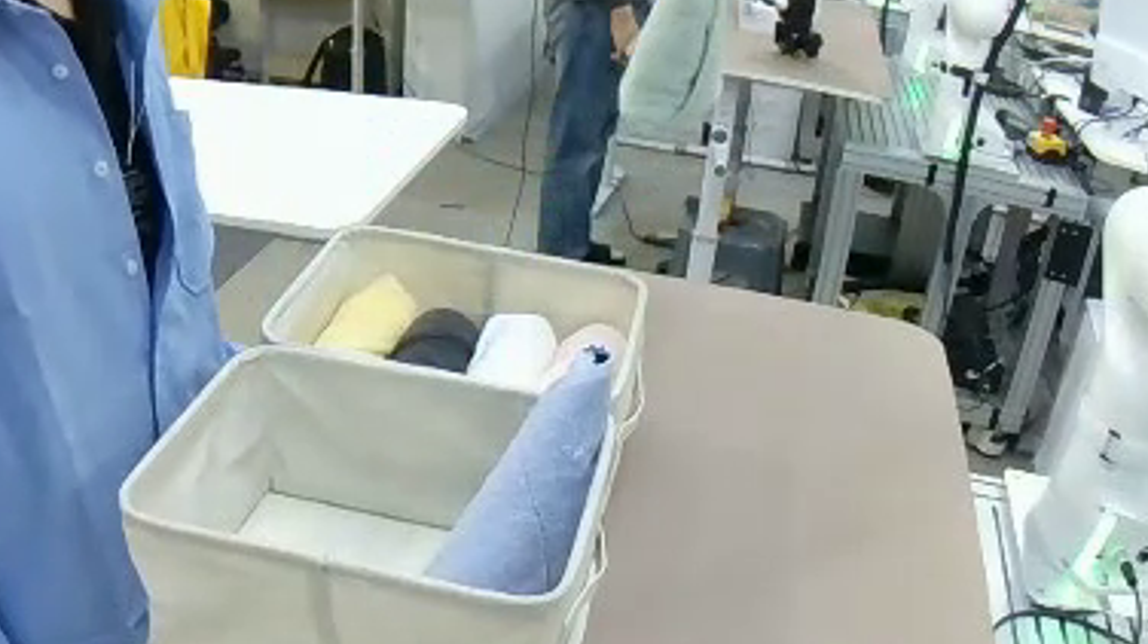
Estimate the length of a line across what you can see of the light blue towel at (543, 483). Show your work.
Physical size ≈ 6.1 cm
Opposite edges: (504, 459), (584, 508)
Size in pixels = √((584 − 504)² + (508 − 459)²) = 94 px
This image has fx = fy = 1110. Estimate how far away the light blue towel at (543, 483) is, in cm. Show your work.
Distance from the camera = focal length × physical size / size in pixels = 1110 × 6.1 / 94 = 72.0 cm
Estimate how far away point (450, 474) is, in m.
0.831
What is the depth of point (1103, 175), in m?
2.198
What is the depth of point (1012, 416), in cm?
260.0
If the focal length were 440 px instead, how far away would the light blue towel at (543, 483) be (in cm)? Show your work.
Distance from the camera = focal length × physical size / size in pixels = 440 × 6.1 / 94 = 28.6 cm
